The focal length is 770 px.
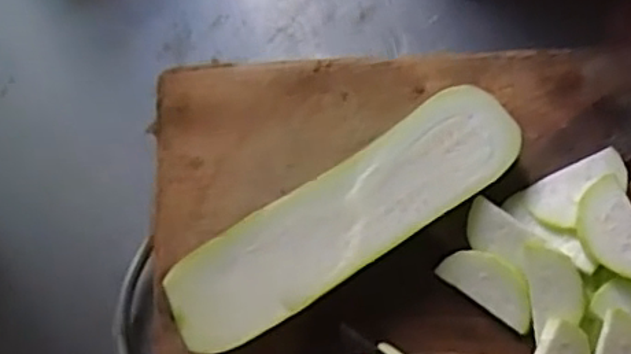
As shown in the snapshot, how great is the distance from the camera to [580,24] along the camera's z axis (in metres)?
0.508

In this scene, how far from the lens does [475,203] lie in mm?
447

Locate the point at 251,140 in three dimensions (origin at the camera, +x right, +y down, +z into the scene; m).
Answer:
(-0.039, -0.023, 0.487)

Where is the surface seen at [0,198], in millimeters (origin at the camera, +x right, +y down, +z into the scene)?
(-202, 14, 525)

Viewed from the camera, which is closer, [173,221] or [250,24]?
[173,221]

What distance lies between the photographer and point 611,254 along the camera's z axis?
16.64 inches

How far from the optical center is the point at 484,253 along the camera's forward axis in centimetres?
43.9

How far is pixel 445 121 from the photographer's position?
453mm

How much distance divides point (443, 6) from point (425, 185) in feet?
0.500

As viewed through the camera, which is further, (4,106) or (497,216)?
(4,106)

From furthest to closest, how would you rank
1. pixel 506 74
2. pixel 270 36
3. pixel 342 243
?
pixel 270 36 > pixel 506 74 > pixel 342 243

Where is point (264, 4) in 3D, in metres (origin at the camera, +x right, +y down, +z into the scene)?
(-0.035, -0.120, 0.543)

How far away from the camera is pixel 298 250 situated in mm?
436

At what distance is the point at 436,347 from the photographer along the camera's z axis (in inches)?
17.50

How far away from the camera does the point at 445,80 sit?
48.3 centimetres

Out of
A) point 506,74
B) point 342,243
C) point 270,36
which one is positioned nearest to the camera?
point 342,243

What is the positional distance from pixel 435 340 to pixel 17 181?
293 mm

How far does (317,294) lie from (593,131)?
7.76 inches

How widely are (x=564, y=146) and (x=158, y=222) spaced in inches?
10.02

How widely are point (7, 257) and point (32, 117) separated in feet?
0.319

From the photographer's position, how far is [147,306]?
48.5 cm

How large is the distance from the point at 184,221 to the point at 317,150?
3.64 inches
